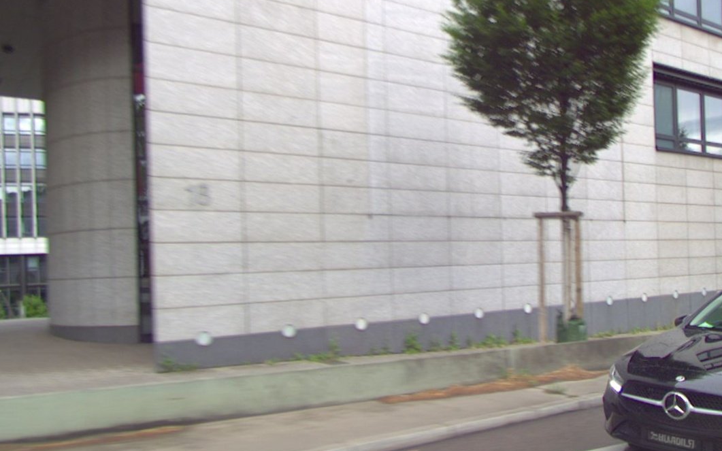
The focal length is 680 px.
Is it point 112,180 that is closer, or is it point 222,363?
point 222,363

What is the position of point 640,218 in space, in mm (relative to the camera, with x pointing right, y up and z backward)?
(7431, 178, -17437)

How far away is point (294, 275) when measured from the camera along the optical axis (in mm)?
11992

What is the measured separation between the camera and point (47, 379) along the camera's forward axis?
10.0 metres

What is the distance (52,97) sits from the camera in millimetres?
15798

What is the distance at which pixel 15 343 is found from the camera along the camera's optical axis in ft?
47.0

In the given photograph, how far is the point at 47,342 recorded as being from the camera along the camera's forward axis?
14557 mm

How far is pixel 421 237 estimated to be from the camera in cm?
1354

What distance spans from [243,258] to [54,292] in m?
6.65

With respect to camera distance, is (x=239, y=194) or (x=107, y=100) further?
(x=107, y=100)

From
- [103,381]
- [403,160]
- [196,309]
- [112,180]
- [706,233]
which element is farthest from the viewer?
[706,233]

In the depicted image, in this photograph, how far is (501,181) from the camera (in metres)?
14.8

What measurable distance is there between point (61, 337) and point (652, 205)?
14.9m

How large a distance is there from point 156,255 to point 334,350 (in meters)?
3.47

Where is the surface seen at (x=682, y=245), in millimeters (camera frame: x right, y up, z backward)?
(9121, -547, -18442)

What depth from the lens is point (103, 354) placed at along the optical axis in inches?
501

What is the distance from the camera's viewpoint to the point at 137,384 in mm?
9397

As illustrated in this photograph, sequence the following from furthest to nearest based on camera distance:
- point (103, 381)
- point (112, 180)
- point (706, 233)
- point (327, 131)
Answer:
point (706, 233), point (112, 180), point (327, 131), point (103, 381)

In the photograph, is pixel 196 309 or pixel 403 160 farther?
pixel 403 160

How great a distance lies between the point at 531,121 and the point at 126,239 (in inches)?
351

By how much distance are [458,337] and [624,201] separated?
649 centimetres

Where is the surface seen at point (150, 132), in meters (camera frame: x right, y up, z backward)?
(-3.21, 1.37, -10.76)

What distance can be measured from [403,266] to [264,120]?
3759 millimetres
